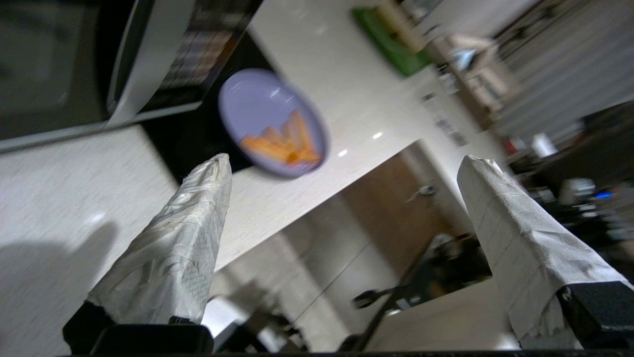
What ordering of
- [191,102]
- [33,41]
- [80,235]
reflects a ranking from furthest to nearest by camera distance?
[191,102] > [80,235] > [33,41]

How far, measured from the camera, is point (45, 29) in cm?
19.7

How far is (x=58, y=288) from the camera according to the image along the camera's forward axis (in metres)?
0.249

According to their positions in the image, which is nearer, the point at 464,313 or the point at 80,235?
the point at 80,235

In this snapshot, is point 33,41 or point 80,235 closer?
point 33,41

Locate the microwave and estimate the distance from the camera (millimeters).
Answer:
(49,64), 221 millimeters

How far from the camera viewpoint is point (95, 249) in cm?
27.6

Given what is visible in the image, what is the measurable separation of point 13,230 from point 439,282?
61.7 centimetres

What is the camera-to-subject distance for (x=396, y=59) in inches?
39.75

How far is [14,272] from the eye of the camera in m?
0.237

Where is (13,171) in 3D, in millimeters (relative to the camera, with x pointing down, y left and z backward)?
(-9, 252, -263)

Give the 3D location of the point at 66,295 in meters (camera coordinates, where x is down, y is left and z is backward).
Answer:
(0.089, 0.198, -0.250)

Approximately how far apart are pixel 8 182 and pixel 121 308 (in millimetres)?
283

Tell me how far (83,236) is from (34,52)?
0.487 feet

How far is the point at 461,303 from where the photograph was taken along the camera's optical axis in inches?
16.69

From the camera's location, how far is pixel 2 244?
0.240m

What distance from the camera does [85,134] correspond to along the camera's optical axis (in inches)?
12.21

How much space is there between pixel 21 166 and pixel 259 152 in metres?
0.244

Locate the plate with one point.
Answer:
(263,109)
